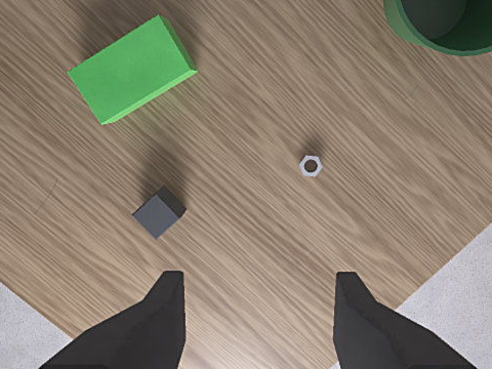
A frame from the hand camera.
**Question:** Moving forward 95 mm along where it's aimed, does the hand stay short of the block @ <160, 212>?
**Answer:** yes

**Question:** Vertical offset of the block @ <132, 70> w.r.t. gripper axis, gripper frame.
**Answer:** Jog 71 mm up.

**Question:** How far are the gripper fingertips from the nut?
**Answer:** It's 226 mm.

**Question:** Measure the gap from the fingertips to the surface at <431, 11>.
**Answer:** Looks like 282 mm.

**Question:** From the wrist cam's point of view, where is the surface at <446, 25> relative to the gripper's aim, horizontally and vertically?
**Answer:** 137 mm right and 103 mm up should do it.

